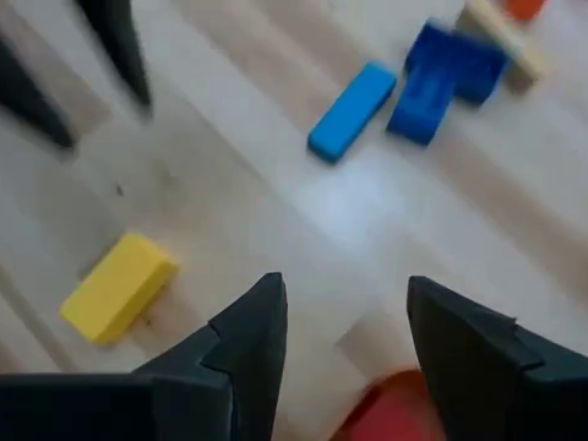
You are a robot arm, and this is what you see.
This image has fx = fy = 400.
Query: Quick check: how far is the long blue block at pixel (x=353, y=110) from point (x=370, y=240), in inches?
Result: Best guess: 3.5 in.
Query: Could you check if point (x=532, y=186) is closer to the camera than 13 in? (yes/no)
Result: yes
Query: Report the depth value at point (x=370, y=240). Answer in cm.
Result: 26.4 cm, roughly.
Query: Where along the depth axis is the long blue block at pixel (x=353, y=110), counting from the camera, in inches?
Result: About 10.6 in from the camera.
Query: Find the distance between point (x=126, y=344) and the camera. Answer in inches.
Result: The camera is 10.1 in from point (x=126, y=344).
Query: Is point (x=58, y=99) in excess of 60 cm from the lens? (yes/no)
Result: no
